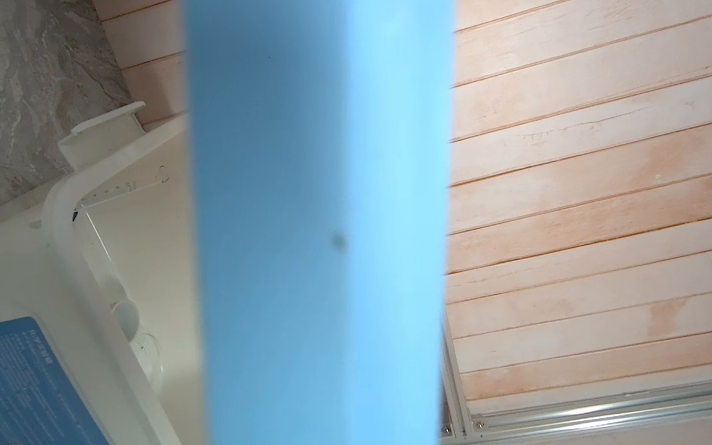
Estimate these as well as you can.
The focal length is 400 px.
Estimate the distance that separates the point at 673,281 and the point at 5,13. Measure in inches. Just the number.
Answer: 38.0
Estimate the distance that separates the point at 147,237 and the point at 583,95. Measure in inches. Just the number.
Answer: 24.0
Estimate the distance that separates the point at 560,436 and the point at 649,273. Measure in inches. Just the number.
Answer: 11.8
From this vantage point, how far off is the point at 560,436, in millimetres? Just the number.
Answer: 753
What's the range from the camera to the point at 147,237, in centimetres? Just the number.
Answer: 46.9
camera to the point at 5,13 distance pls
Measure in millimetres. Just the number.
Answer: 386
